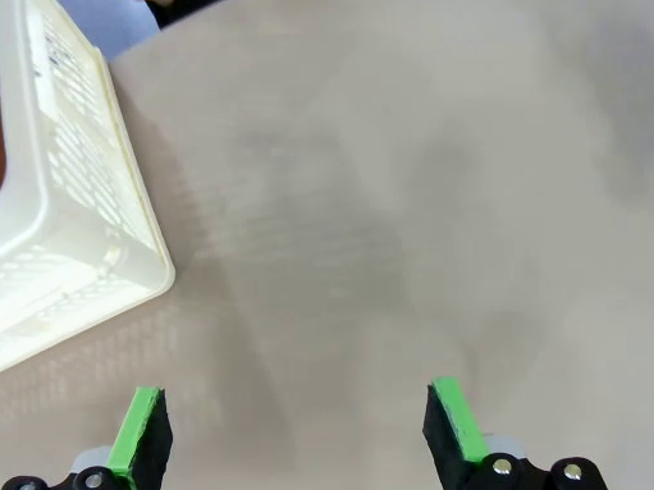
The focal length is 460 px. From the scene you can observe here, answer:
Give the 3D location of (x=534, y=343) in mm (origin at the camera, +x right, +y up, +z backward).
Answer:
(152, -70, -311)

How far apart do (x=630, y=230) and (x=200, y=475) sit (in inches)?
15.23

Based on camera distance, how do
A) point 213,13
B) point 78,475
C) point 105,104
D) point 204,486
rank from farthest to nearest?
point 213,13
point 105,104
point 204,486
point 78,475

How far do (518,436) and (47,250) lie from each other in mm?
321

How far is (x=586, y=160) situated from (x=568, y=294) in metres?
0.115

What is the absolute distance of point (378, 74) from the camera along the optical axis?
1.201 feet

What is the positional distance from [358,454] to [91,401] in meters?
0.208

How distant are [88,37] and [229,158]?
5.010ft

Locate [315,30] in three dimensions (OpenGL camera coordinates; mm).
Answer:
(-8, 190, -381)

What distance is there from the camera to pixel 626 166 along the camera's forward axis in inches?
13.36

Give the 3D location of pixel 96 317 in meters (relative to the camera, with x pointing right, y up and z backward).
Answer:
(-0.174, -0.054, -0.318)

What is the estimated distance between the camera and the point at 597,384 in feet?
0.985

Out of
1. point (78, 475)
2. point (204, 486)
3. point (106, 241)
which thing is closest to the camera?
point (78, 475)

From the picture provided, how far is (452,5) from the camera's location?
15.06 inches

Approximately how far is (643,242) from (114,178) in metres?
0.415

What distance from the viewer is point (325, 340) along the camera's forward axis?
0.318 m

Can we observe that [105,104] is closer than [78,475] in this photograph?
No

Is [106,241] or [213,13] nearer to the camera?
[106,241]

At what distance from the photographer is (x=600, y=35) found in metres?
0.373

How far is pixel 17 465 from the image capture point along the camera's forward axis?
0.301 m

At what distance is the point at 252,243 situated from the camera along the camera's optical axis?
1.106 ft

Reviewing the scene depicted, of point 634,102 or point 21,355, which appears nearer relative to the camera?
point 21,355

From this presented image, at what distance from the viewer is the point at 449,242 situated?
1.086 feet
